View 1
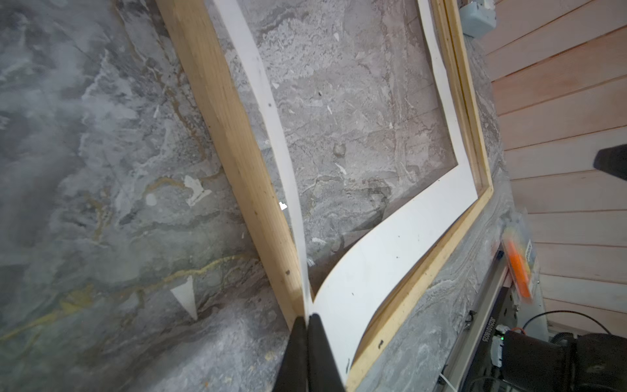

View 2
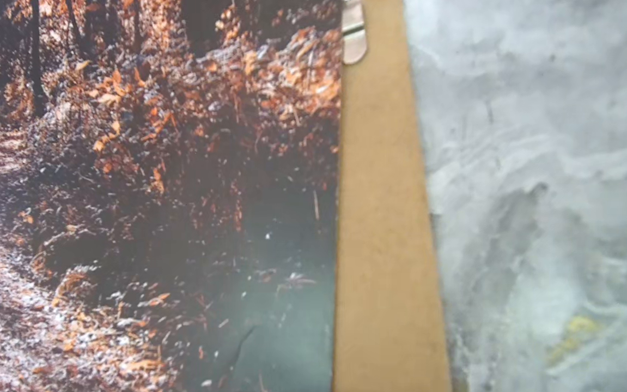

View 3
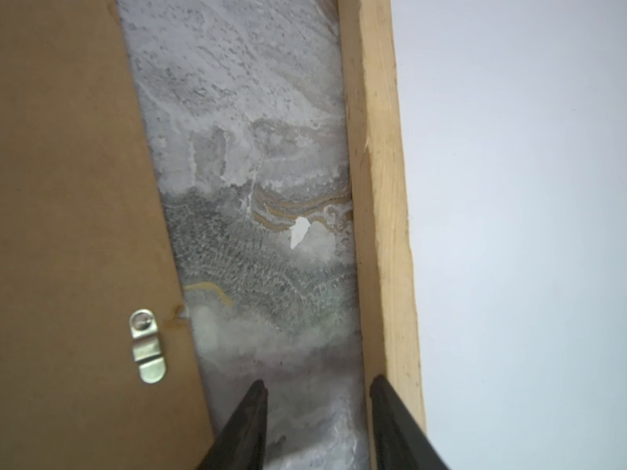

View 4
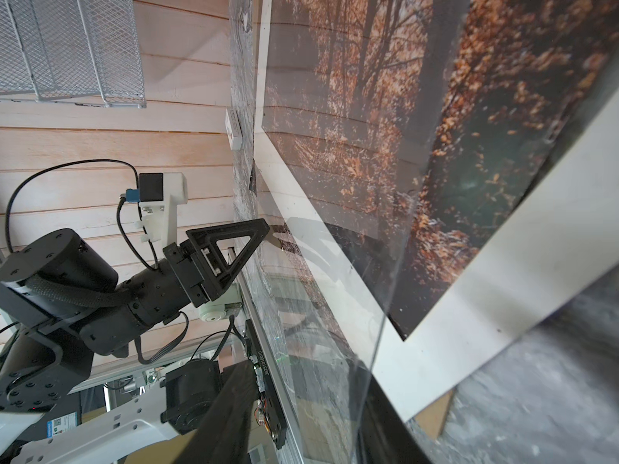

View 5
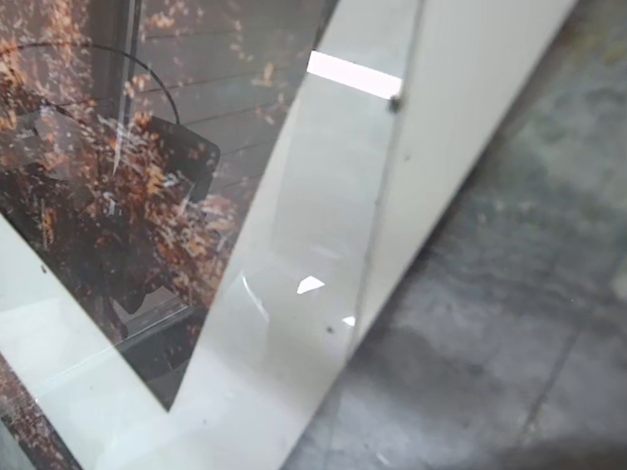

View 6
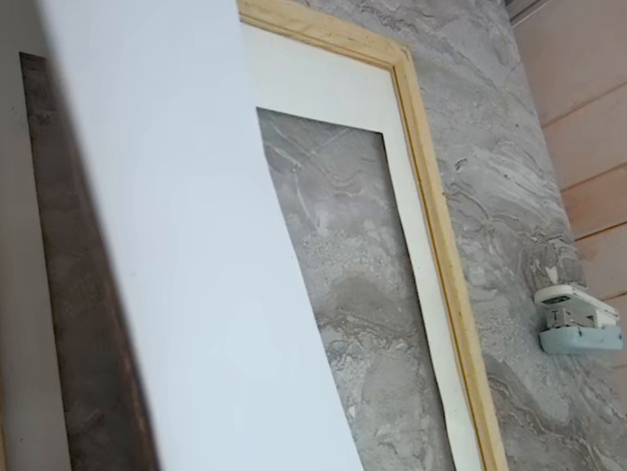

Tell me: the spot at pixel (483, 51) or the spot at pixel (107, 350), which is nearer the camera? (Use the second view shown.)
the spot at pixel (483, 51)
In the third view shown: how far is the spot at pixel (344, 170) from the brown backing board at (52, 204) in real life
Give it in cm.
about 10.6 centimeters
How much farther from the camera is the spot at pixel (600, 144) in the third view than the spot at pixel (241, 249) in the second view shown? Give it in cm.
5.2 centimeters
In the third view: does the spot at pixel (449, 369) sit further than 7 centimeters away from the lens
yep
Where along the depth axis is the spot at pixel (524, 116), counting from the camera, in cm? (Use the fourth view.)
about 8.1 centimeters
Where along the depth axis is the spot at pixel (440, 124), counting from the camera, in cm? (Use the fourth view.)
about 10.5 centimeters
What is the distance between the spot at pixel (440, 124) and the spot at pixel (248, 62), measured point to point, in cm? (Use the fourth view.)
about 31.4 centimeters
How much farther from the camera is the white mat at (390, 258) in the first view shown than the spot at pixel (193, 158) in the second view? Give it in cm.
7.3 centimeters
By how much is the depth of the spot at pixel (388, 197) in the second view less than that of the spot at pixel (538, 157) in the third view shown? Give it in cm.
4.8 centimeters
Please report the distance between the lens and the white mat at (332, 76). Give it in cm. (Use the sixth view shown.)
about 40.9 centimeters
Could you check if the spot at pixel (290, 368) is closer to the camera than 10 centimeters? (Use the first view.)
yep
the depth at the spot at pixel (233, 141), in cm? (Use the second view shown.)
about 10.8 centimeters
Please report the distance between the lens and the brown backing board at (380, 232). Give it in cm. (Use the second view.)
about 9.4 centimeters
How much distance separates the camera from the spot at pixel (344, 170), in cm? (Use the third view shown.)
about 11.6 centimeters
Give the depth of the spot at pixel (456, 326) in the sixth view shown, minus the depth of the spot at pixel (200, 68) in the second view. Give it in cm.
29.9 centimeters
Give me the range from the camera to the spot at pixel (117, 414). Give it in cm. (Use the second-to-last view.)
about 14.1 centimeters
